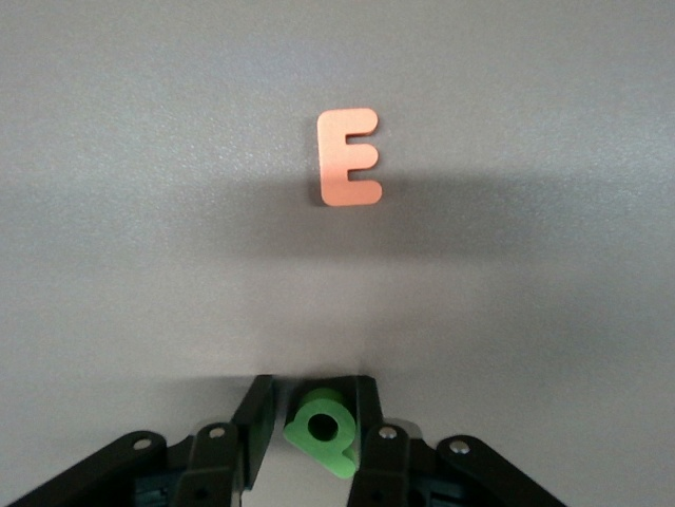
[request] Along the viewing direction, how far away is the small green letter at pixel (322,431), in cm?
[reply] 15 cm
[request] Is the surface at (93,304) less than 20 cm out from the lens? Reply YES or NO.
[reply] YES
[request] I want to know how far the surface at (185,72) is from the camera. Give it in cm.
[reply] 14 cm
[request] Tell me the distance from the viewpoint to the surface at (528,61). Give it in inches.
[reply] 5 in
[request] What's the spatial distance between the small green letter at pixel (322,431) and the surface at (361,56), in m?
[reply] 0.13 m
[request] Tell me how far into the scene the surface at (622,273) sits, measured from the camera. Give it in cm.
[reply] 15 cm
